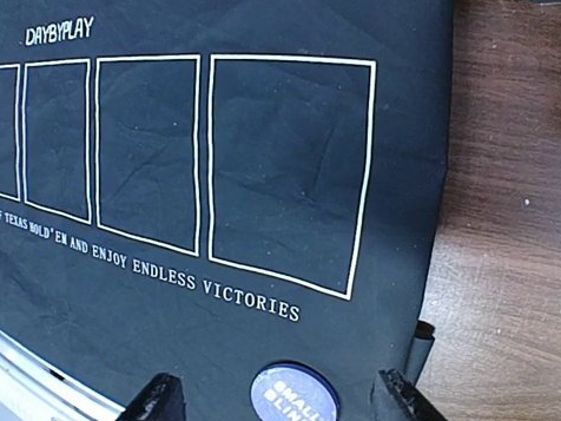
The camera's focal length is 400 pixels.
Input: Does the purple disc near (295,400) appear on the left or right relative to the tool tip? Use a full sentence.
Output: Horizontally, the purple disc near (295,400) is offset from the gripper to the right.
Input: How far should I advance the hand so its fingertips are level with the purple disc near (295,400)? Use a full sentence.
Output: Looking down the gripper's axis, the fingertips are behind the purple disc near (295,400) by 5.7cm.
